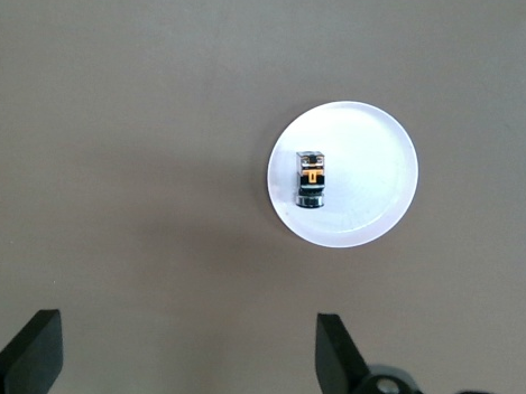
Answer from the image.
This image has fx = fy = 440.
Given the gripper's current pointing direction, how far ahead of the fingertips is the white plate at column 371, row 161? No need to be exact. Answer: 0.39 m.
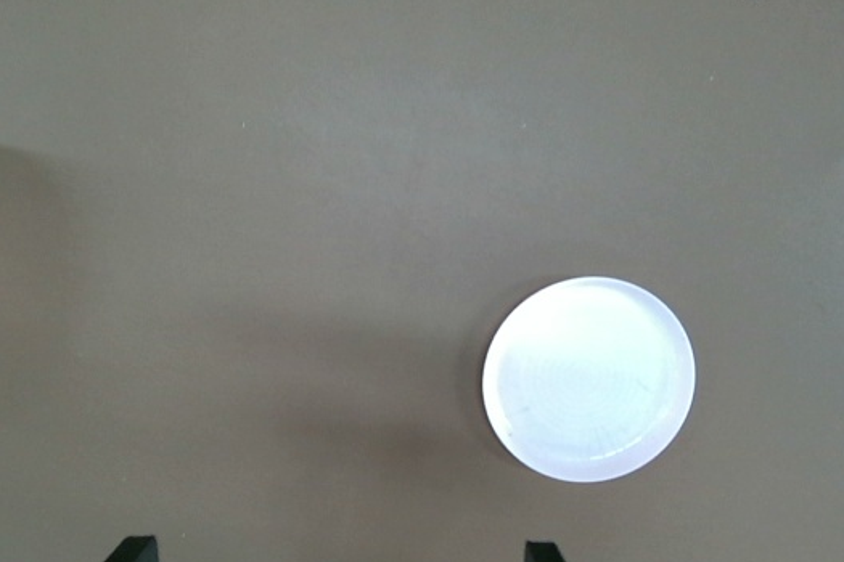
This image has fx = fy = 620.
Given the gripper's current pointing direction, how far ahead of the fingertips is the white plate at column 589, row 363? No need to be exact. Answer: 0.39 m.
